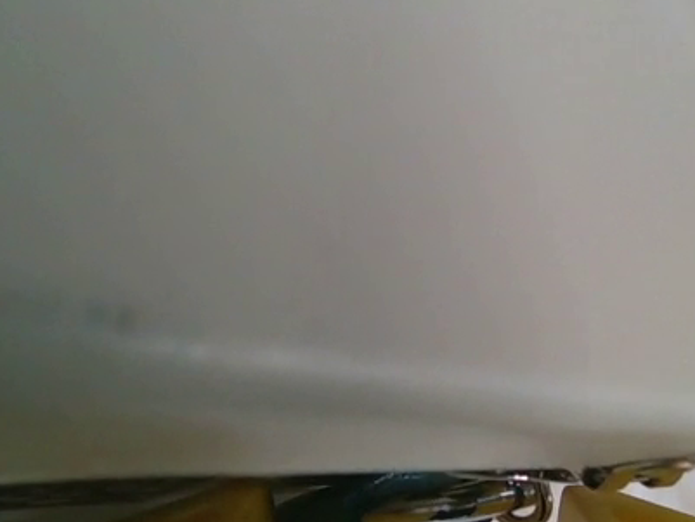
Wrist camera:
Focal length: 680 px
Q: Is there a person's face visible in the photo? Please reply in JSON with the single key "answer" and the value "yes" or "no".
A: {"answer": "no"}
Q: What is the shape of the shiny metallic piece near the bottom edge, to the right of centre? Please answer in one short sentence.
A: It is curved, like a loop.
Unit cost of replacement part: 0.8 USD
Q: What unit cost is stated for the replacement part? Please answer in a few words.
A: 0.8 USD
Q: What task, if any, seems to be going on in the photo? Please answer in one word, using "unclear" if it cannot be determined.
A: Unclear
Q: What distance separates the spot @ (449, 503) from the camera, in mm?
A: It's 83 millimeters away.
